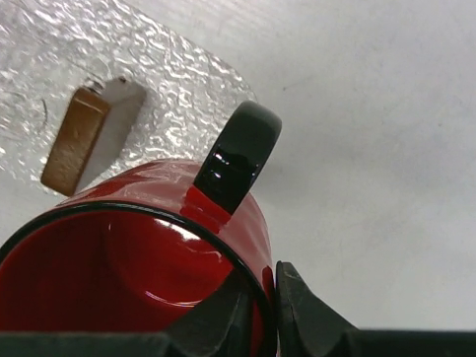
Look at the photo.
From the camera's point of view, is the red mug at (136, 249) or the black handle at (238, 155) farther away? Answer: the red mug
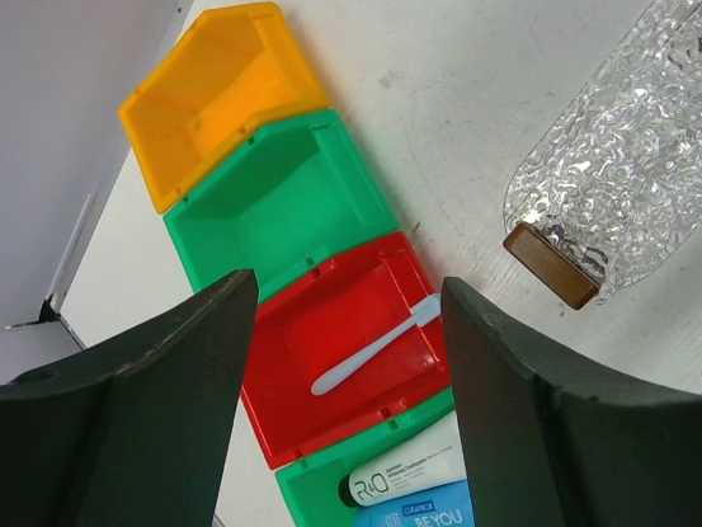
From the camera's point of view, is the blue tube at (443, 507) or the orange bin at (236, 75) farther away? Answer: the orange bin
